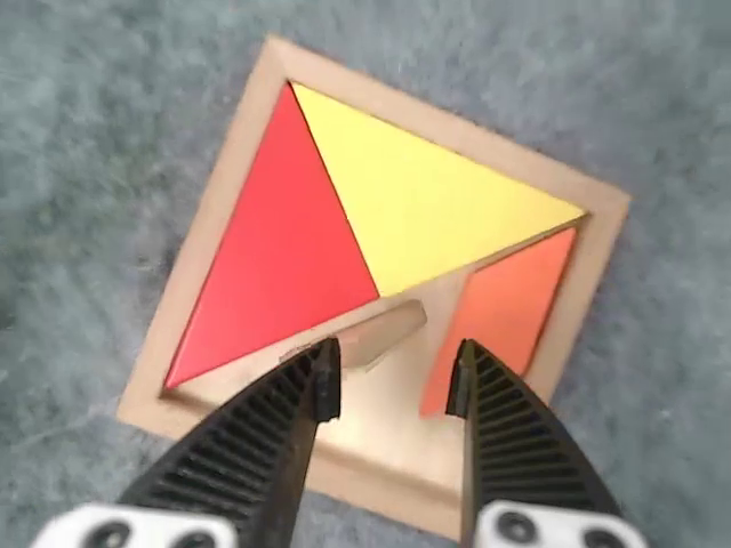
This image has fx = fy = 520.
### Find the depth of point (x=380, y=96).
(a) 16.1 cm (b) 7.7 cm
a

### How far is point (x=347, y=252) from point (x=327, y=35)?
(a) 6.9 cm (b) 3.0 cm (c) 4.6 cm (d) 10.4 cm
a

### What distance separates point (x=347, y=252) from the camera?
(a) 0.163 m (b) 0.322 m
a

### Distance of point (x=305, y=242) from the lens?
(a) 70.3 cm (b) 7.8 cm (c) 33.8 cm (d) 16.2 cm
d

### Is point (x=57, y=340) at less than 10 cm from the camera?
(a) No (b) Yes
a

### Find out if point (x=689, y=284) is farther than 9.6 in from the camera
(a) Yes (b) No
b

